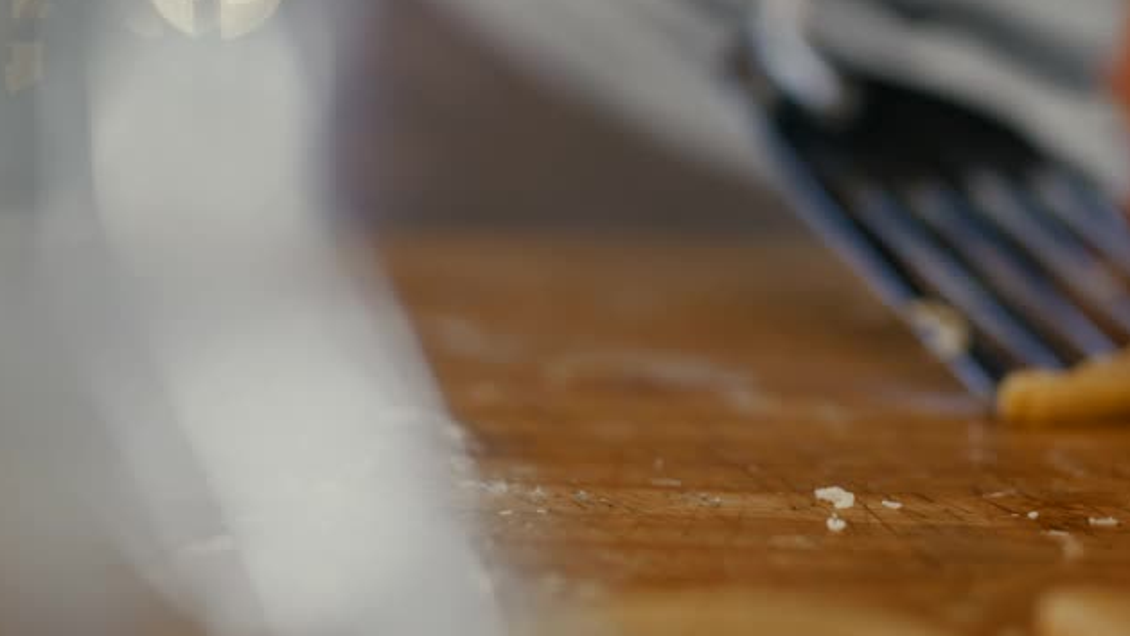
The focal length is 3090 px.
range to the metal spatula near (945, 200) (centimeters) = 67.3
